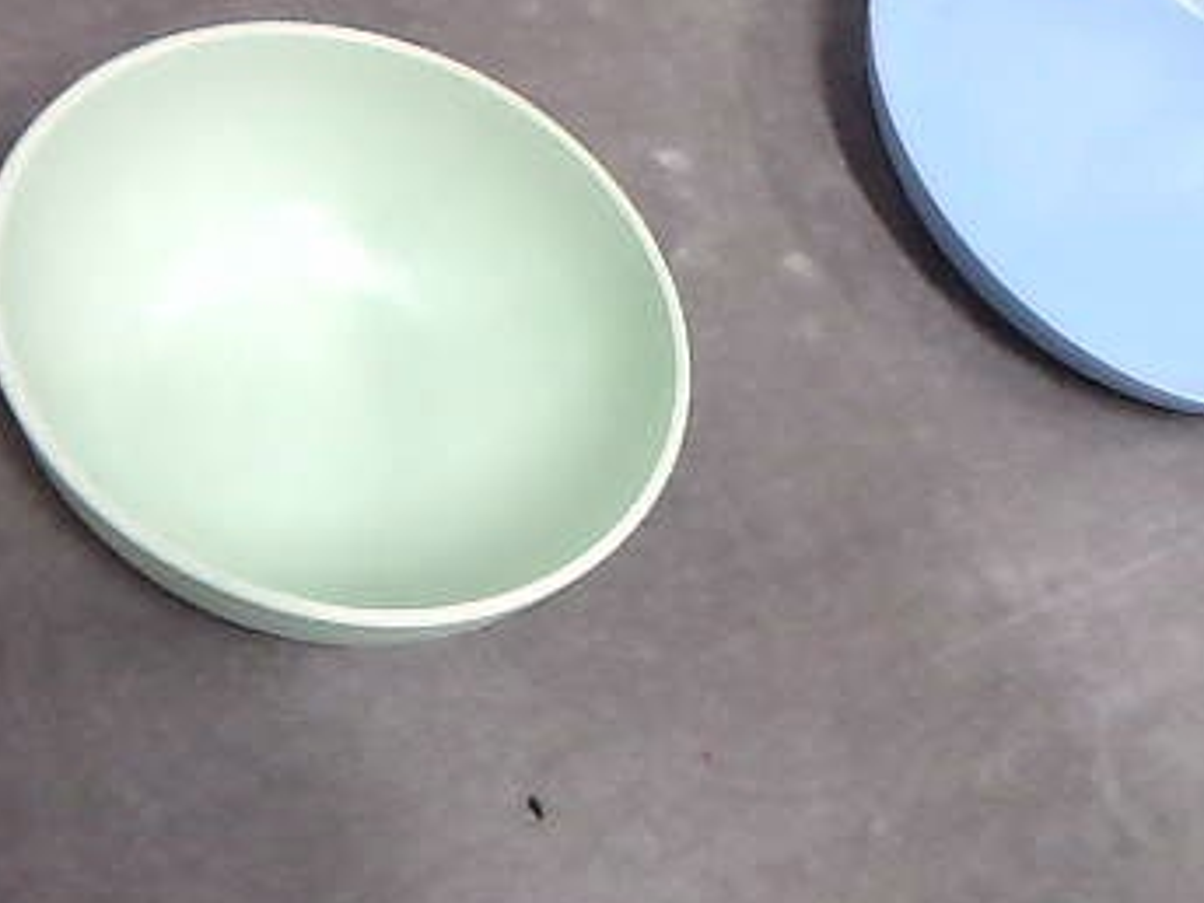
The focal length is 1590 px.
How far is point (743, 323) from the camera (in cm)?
42.3
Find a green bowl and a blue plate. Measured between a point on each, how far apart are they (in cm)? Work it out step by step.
Green bowl: at (330, 323), depth ~ 36.2 cm
Blue plate: at (1142, 141), depth ~ 50.9 cm
Difference across the image ~ 23.4 cm
Depth difference = 50.9 - 36.2 = 14.7 cm
Straight-line distance = sqrt(difference across the image**2 + depth difference**2) = sqrt(23.4**2 + 14.7**2) = 27.6 cm
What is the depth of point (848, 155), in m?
0.462
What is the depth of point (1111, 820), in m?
0.410
